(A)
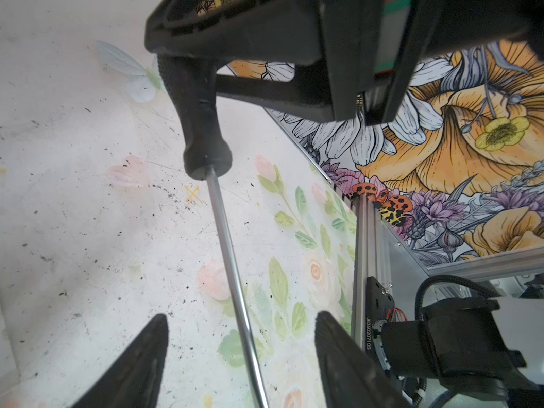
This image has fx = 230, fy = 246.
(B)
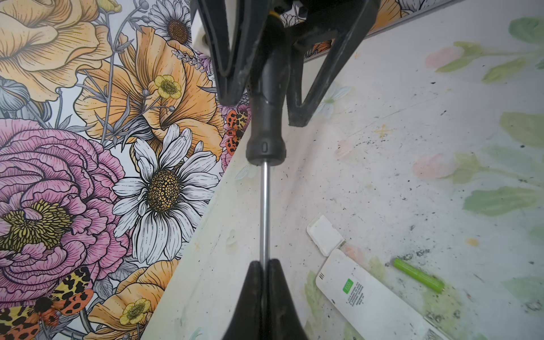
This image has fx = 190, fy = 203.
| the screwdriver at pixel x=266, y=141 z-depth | 90 mm. |
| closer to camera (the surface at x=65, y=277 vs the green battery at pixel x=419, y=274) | The green battery at pixel x=419, y=274. |
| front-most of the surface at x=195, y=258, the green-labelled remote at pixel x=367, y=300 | The green-labelled remote at pixel x=367, y=300. |
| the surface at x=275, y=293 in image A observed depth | 275 mm. |
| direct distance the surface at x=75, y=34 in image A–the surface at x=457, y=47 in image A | 330 mm. |
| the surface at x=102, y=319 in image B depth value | 441 mm. |
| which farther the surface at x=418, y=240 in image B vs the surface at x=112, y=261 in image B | The surface at x=112, y=261 in image B. |
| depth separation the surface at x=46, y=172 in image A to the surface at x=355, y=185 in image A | 429 mm. |
